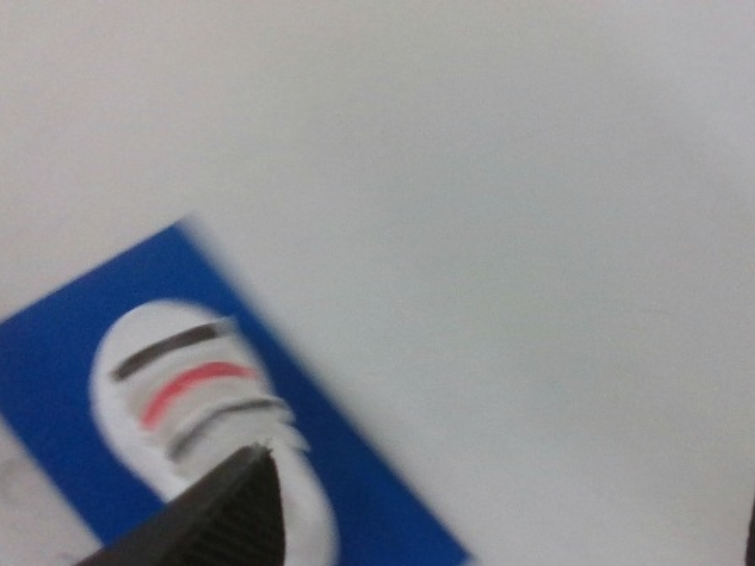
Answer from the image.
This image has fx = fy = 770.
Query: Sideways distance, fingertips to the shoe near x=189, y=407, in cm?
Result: About 10.6 centimeters left.
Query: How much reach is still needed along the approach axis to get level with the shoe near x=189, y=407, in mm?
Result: I'd say 140 millimeters.
